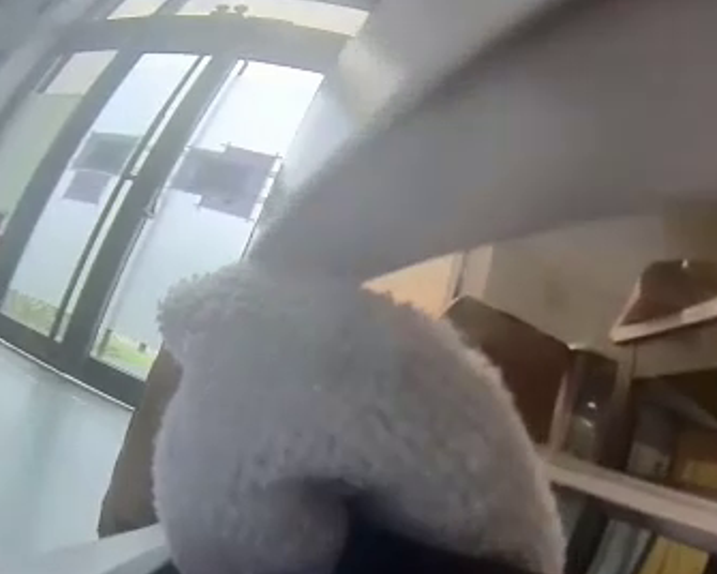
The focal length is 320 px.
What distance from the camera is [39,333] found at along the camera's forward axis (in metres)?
1.257

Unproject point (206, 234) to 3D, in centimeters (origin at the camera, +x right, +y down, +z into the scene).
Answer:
(-79.3, -30.9, 162.3)

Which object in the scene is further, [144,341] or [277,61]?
[277,61]

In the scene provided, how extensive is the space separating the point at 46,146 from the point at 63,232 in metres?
0.773

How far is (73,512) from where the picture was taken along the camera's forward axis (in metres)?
0.899

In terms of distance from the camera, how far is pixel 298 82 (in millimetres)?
1955

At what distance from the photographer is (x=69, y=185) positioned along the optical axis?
5.049 feet

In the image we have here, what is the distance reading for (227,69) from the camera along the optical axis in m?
1.953

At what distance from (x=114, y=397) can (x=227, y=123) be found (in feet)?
5.729

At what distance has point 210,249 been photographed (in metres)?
1.603

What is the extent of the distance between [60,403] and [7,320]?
781 mm

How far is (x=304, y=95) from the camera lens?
1.923m

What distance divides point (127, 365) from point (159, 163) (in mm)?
1220

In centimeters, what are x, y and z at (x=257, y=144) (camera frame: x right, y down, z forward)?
(-54.1, -85.1, 181.1)

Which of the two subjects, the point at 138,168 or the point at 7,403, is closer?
the point at 7,403

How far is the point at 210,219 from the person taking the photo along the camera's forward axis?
1650 mm

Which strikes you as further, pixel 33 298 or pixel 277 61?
pixel 277 61
